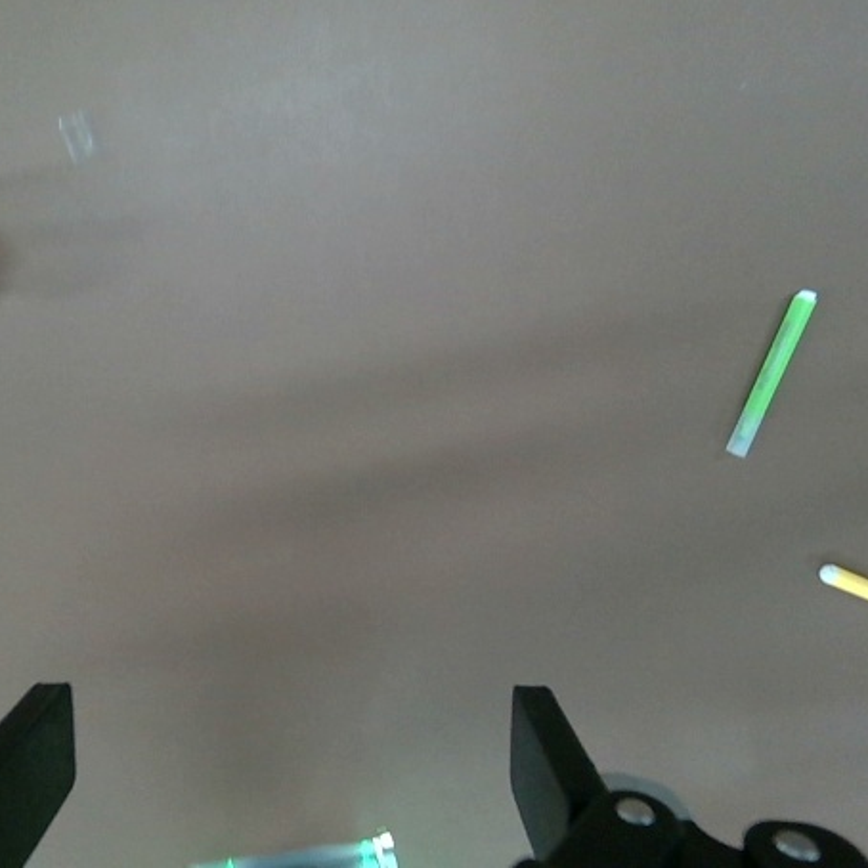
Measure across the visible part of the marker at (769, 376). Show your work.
True span ~ 13.2 cm
Opposite edges: (735, 455), (808, 291)
Apparent span = sqrt((808 - 735)**2 + (455 - 291)**2) = 180 px
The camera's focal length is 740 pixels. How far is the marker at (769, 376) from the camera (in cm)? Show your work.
Distance = focal length * true span / apparent span = 740 * 13.2 / 180 = 54.3 cm
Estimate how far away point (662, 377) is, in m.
0.560
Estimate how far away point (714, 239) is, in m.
0.530
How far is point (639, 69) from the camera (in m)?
0.497
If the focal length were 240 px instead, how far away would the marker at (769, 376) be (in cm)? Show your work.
Distance = focal length * true span / apparent span = 240 * 13.2 / 180 = 17.6 cm
